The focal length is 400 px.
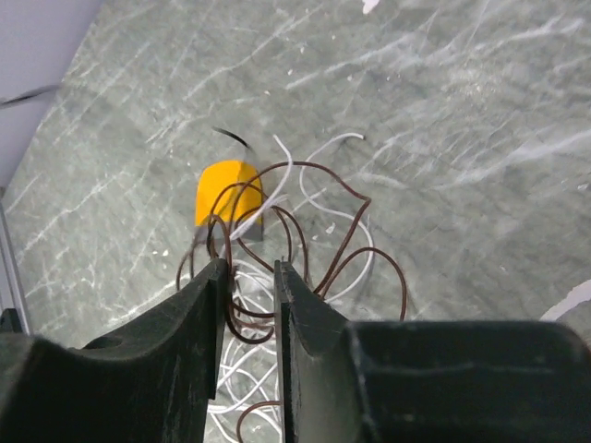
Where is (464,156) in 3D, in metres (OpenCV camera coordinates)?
(0.080, -0.031, 0.196)

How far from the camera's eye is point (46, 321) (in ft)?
1.298

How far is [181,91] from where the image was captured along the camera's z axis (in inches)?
12.82

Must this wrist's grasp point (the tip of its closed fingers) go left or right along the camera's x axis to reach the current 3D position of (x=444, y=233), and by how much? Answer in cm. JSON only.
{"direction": "right", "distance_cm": 8.7}

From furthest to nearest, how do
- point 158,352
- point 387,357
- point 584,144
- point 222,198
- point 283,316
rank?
point 222,198 > point 584,144 > point 283,316 > point 158,352 > point 387,357

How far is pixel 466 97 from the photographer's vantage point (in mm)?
200

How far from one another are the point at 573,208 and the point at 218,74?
0.799 ft

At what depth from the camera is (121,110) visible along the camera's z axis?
0.374m

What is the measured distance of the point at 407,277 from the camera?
202mm

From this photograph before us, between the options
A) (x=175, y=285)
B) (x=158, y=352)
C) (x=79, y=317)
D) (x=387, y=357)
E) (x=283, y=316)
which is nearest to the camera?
(x=387, y=357)

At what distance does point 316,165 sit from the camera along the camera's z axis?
0.790 feet

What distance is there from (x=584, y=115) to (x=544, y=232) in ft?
0.165

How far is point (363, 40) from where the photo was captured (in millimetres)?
236

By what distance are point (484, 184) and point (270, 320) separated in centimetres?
13.8

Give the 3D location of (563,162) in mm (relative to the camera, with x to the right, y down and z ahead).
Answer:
(111, -24, 174)

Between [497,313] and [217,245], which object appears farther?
[217,245]

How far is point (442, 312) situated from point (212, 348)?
0.396ft

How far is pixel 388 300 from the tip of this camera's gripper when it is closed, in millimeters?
88

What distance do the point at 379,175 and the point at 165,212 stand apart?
0.177 meters

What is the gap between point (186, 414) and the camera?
0.250 ft

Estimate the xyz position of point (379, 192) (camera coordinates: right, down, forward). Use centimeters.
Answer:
(4.4, -1.6, 21.6)

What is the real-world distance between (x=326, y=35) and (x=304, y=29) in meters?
0.020

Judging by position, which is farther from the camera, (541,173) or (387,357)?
(541,173)

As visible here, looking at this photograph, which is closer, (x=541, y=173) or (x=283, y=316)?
(x=283, y=316)

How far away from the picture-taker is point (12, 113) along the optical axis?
1.551 feet

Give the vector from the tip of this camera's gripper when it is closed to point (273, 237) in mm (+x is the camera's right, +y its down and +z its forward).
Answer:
(3, -8, 102)

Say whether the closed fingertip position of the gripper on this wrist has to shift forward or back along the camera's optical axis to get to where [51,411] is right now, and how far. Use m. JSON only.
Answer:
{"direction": "back", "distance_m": 0.114}
